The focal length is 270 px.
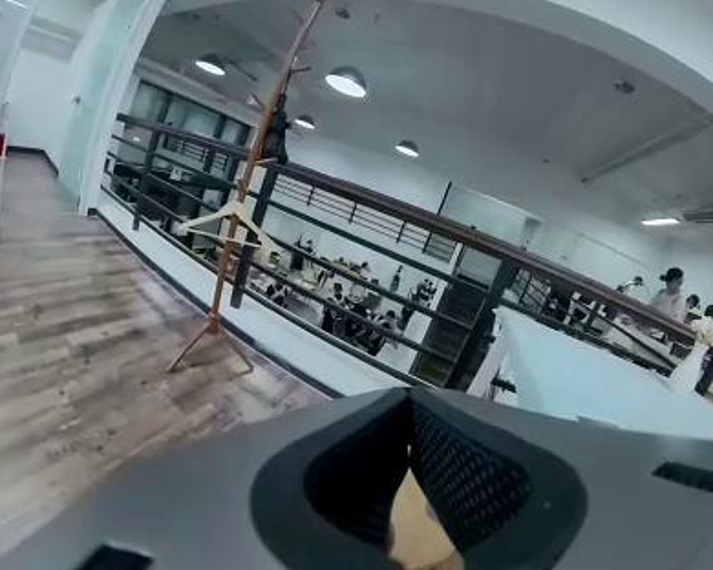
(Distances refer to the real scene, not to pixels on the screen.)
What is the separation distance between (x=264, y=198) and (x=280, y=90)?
629 mm

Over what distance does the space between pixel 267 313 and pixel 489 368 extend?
129.2cm

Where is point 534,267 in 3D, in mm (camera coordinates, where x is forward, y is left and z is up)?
(970, -714, 59)

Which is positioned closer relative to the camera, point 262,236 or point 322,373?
point 262,236

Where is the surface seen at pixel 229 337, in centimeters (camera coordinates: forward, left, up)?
(138.3, 64.6, -26.9)

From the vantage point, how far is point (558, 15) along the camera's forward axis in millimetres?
699

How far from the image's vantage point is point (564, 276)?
926 millimetres

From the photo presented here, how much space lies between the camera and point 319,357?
58.74 inches

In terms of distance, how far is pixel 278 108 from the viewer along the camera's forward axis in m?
0.947

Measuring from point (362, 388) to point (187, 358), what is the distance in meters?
0.845

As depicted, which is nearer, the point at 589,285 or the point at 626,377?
the point at 626,377

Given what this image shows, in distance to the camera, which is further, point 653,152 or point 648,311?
point 653,152

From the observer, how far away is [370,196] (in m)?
1.198

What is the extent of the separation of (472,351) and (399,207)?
2.329ft

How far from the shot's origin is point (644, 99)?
1.813m

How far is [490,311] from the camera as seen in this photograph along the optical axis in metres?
1.076

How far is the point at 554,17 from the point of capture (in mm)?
719

